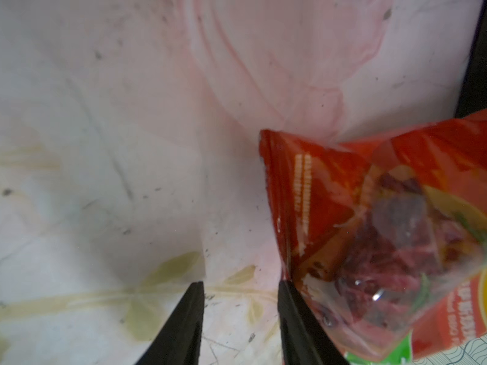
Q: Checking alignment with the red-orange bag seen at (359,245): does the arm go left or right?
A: Right
